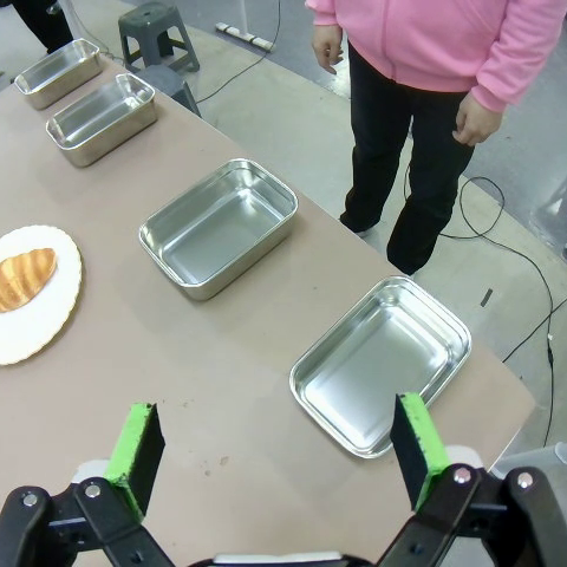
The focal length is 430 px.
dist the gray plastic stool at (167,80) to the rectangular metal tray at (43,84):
77 cm
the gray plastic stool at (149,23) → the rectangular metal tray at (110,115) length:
143 cm
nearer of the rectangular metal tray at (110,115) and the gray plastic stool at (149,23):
the rectangular metal tray
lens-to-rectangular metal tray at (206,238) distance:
57 cm
